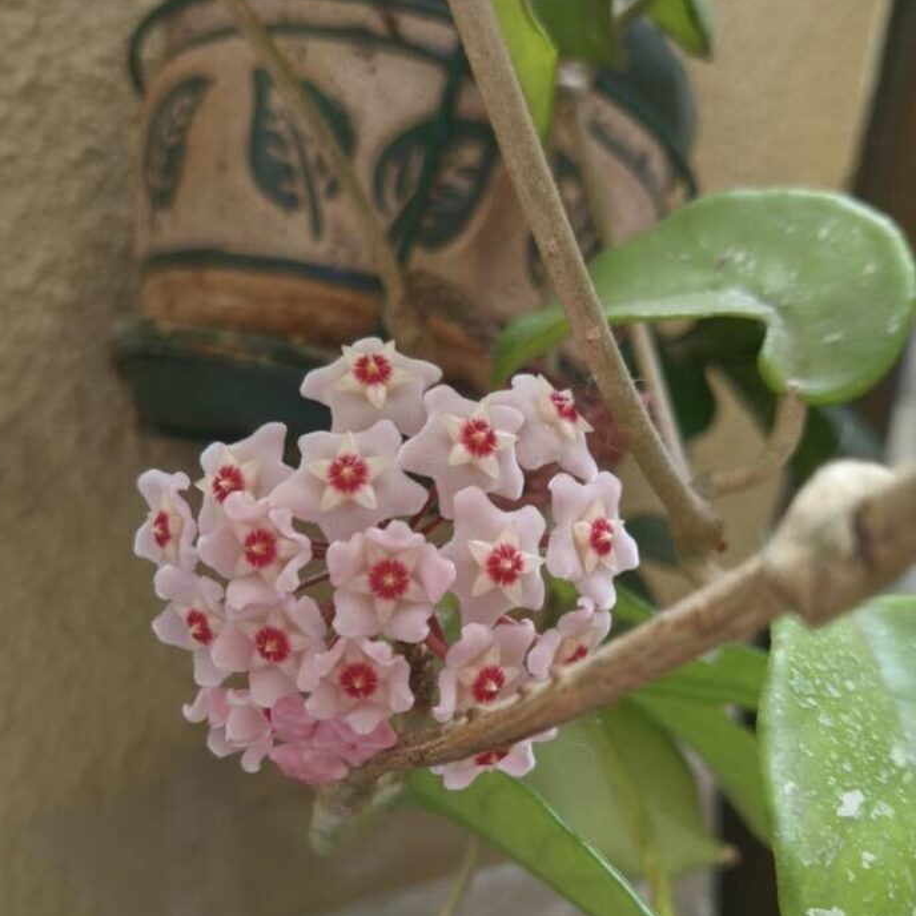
From the camera's point of view, which is nearer: the pink star-shaped flower seen at 350,481 or pixel 257,373?
=> The pink star-shaped flower seen at 350,481.
For my depth test, please say which of pixel 159,113 and the green waxy leaf seen at 603,903 is the farther object.
=> Pixel 159,113.
distance camera pixel 870,712
=> Approximately 21.8 cm.
Based on this photo, what's the distance between the green waxy leaf seen at 603,903 and the pink star-shaped flower seen at 350,481?
=> Approximately 6.4 cm.
distance pixel 257,373 and pixel 870,712
=> Approximately 12.3 cm.
Please compute the straight-line distance between pixel 388,755 and pixel 159,113.
=> Approximately 15.1 cm.
